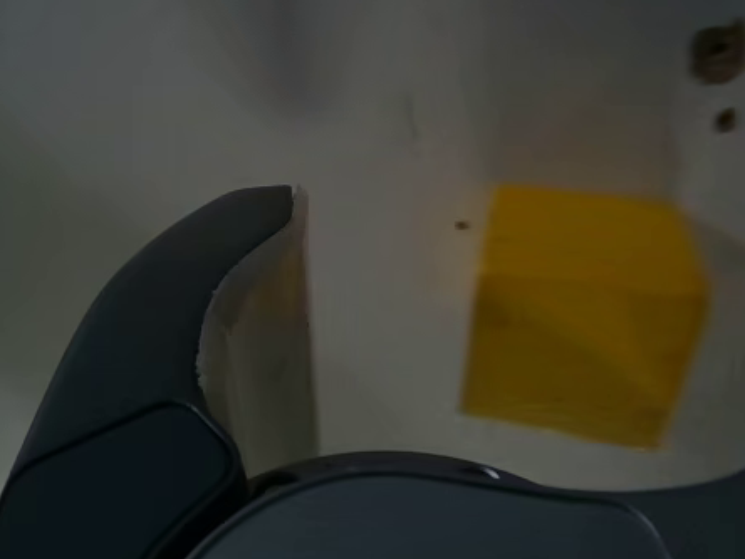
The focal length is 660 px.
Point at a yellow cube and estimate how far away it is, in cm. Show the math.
Position in the image: (584, 311)
Edge pixels: (475, 297), (701, 331)
Span in pixels = √((701 − 475)² + (331 − 297)²) = 229 px
Physical span ≈ 3.8 cm
Depth = focal length × physical span / span in pixels = 660 × 3.8 / 229 = 11.0 cm
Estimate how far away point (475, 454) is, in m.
0.202
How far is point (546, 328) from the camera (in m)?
0.116
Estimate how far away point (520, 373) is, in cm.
12.0
